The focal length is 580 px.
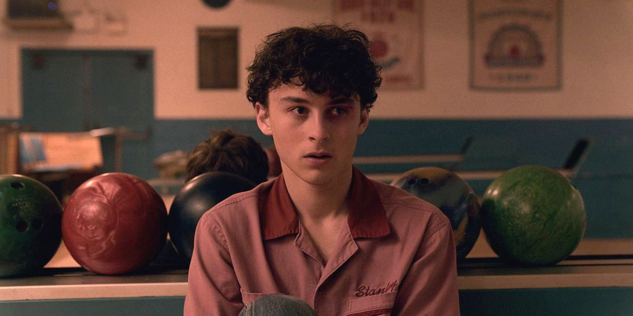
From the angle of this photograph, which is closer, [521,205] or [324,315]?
[324,315]

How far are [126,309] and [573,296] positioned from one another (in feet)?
4.34

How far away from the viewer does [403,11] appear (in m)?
7.73

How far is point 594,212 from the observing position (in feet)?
15.9

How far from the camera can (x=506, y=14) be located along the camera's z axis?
25.5 feet

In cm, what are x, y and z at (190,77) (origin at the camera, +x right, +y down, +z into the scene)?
(-167, -107, 767)

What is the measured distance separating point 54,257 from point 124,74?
5851 mm

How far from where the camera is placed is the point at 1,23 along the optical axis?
7.53 meters

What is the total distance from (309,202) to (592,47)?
25.0ft

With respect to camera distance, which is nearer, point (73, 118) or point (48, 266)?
point (48, 266)

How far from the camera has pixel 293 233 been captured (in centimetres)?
134

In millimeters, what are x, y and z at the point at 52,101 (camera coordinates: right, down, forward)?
(-3512, -755, 7711)

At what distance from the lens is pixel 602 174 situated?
16.3ft

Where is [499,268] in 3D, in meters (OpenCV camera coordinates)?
(0.58, 0.35, 1.83)

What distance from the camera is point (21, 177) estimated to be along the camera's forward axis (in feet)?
6.06

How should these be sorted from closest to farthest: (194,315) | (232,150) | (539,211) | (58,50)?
(194,315)
(539,211)
(232,150)
(58,50)

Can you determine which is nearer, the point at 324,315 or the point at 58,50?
the point at 324,315

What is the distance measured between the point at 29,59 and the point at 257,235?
7438mm

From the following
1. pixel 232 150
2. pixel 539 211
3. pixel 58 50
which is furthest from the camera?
pixel 58 50

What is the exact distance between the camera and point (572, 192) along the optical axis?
1795 millimetres

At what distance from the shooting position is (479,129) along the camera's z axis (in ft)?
25.5

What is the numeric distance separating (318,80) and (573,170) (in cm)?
436

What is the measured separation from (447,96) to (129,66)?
426 centimetres
